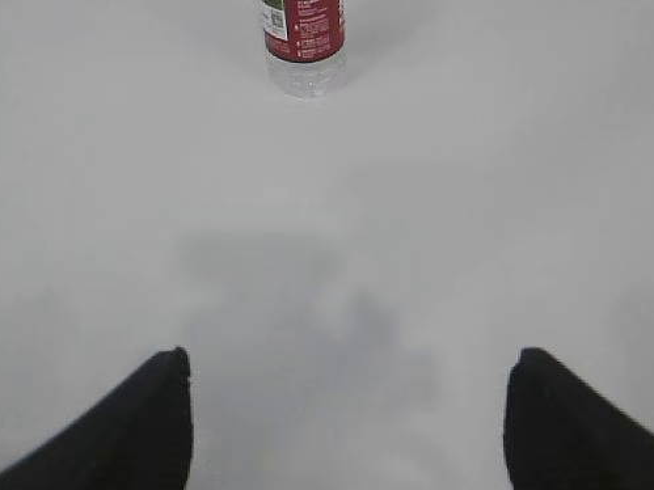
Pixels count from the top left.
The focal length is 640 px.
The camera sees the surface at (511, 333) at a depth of 14.7 in.
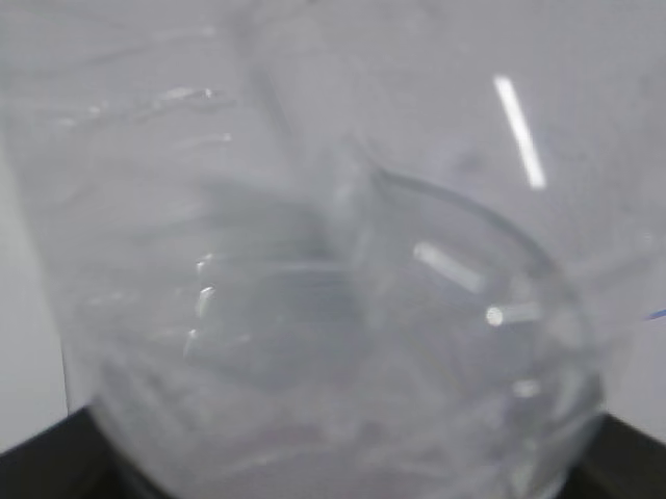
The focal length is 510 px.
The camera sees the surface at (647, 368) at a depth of 14.5 in.
